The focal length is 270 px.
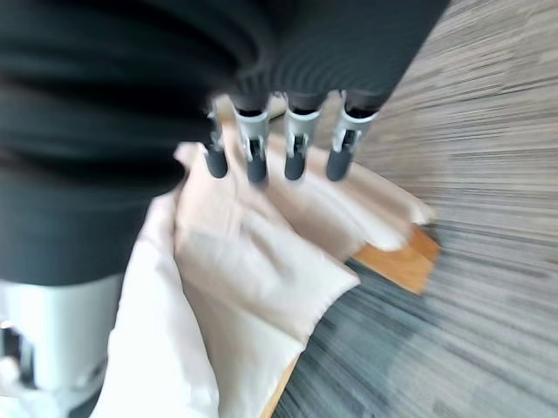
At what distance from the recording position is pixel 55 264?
88 millimetres

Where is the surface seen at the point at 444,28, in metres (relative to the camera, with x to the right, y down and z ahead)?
(0.582, -0.634, 0.895)

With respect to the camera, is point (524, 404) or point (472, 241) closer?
point (524, 404)

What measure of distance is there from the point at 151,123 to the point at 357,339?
775mm

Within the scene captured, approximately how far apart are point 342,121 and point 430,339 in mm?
635

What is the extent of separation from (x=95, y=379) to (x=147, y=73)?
163mm

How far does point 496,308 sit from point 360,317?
0.294m

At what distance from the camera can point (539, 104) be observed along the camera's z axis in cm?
59.4

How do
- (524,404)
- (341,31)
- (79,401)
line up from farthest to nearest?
(524,404), (79,401), (341,31)

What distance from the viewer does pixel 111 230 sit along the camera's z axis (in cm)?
8.9

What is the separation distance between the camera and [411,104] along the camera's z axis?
875 millimetres

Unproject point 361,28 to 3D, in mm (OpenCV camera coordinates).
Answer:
(21, -43, 62)

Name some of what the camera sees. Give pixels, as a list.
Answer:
- skirt (254, 261)

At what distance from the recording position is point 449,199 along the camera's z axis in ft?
2.200

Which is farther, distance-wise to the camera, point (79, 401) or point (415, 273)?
point (415, 273)

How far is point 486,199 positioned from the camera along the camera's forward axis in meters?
0.609

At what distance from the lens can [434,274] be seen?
631 millimetres

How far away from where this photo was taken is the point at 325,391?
2.394 ft
